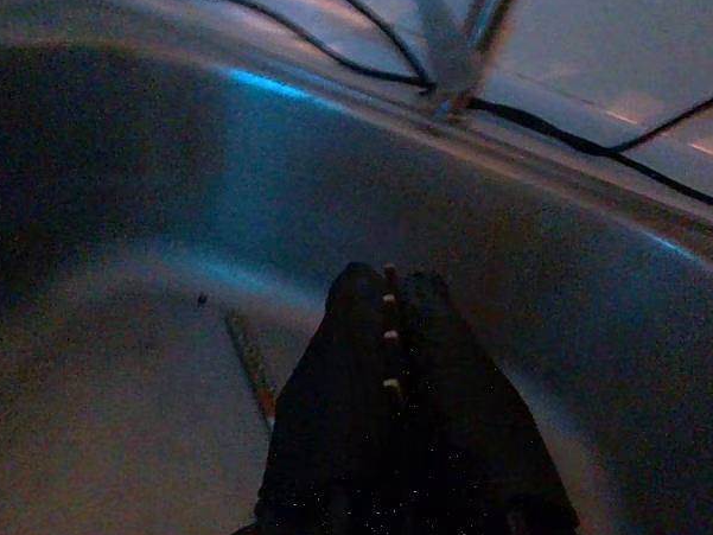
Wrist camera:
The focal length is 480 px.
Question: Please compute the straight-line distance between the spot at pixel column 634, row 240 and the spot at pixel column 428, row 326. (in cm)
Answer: 28.1 cm

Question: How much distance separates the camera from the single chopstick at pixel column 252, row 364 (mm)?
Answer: 323 mm

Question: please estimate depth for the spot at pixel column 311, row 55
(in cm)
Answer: 35.1 cm

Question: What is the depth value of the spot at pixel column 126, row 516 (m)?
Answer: 0.236 m

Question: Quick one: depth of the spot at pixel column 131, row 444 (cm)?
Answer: 26.1 cm

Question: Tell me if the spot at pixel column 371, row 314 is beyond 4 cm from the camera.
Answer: yes

